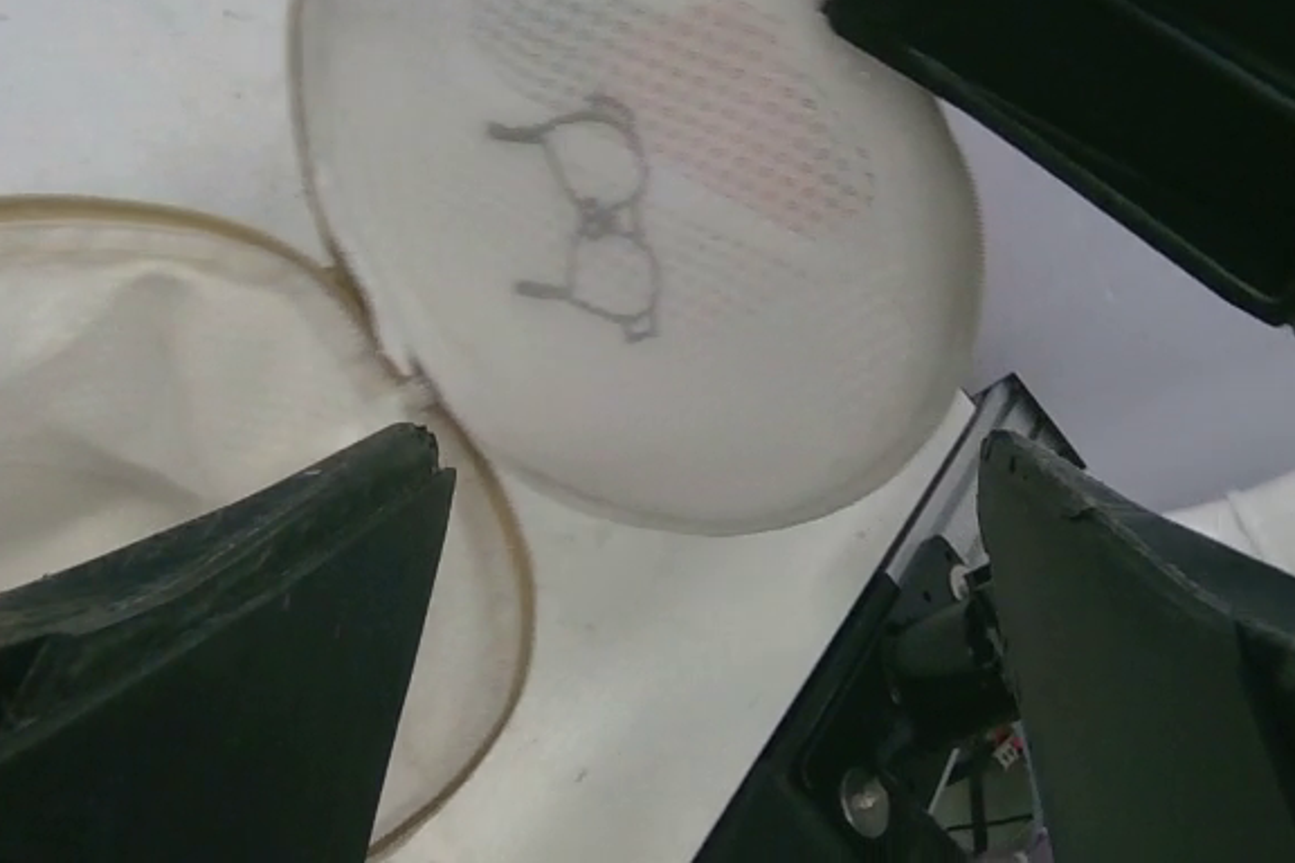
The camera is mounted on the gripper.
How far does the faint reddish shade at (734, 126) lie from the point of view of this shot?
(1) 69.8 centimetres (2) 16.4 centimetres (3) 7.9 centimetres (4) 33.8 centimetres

2

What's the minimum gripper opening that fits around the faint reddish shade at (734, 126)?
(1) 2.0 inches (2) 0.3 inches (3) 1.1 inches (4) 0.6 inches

3

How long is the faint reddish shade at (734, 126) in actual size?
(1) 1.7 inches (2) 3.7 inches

1

